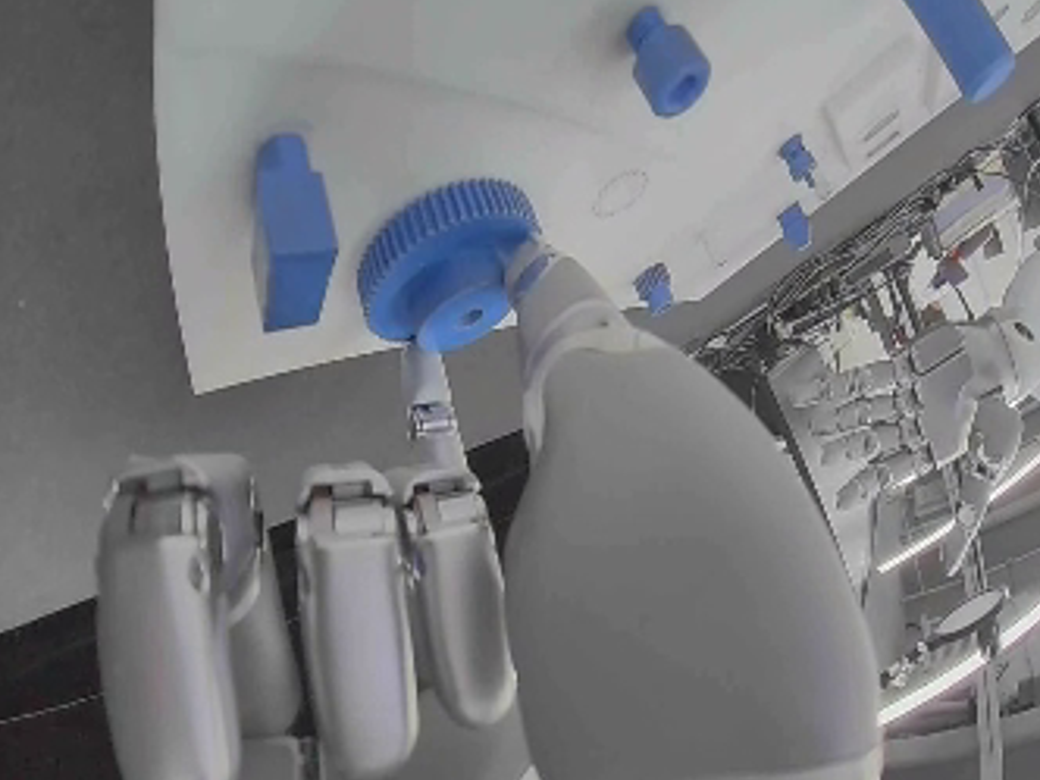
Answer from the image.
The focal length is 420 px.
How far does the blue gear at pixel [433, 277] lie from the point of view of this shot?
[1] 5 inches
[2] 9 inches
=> 1
